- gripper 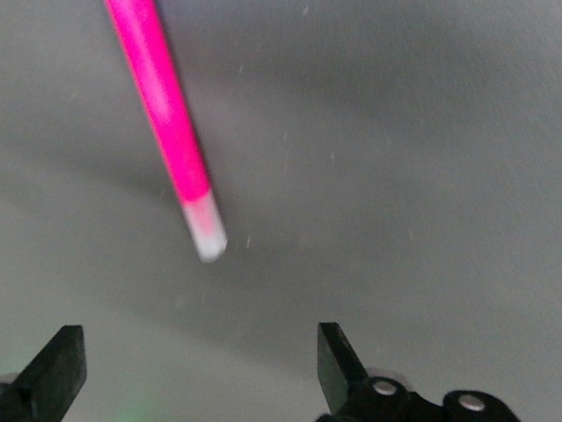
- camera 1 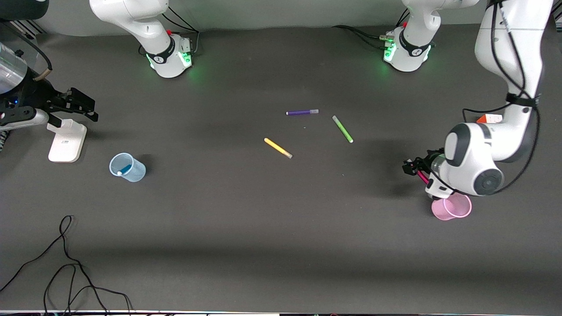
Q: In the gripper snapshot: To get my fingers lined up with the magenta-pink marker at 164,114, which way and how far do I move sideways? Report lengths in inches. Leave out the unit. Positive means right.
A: -0.6
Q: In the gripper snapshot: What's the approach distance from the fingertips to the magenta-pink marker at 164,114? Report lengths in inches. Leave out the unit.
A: 0.4
